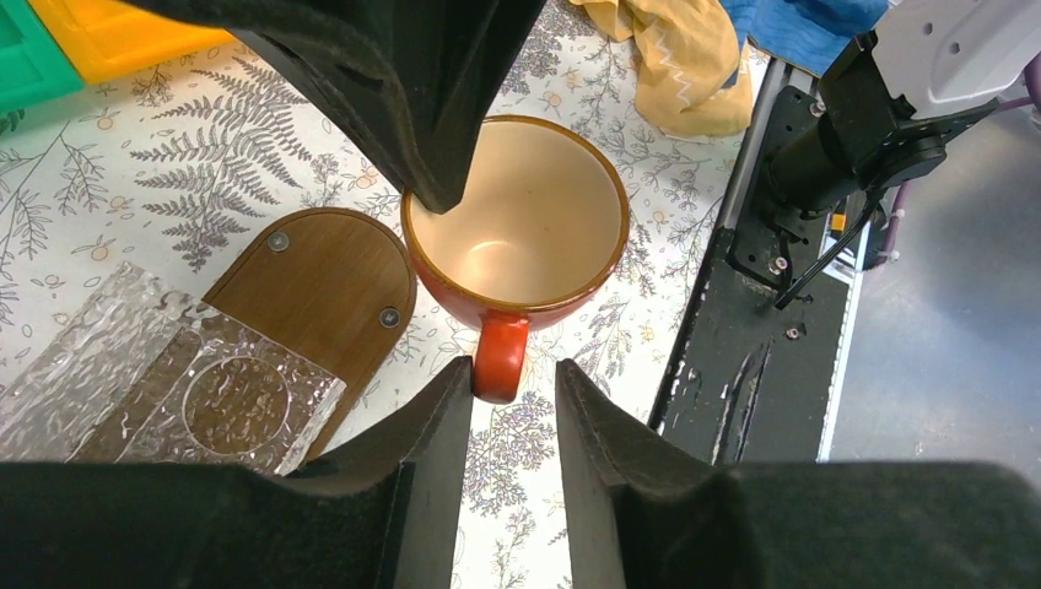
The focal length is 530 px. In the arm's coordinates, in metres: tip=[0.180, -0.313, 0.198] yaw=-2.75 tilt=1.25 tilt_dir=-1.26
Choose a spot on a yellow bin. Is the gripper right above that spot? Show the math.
Yellow bin: pixel (113, 37)
Going straight down, the gripper lands at: (515, 366)
Offset right in the image: about -0.209 m
Offset up in the image: about 0.212 m
Image right, in the arm's axes = (cos(yaw), sin(yaw)) = (cos(-2.75), sin(-2.75)) = (-0.924, -0.382)
Image up, in the arm's axes = (-sin(yaw), cos(yaw)) = (0.382, -0.924)
Move = offset right * image right + offset up * image up = -0.209 * (-0.924, -0.382) + 0.212 * (0.382, -0.924) = (0.274, -0.116) m
Goal = tip + move = (0.180, -0.313) + (0.274, -0.116) = (0.454, -0.429) m
Distance to move = sqrt(0.274^2 + (-0.116)^2) = 0.298 m
Lined up (within 0.02 m)? 0.298 >= 0.02, so no
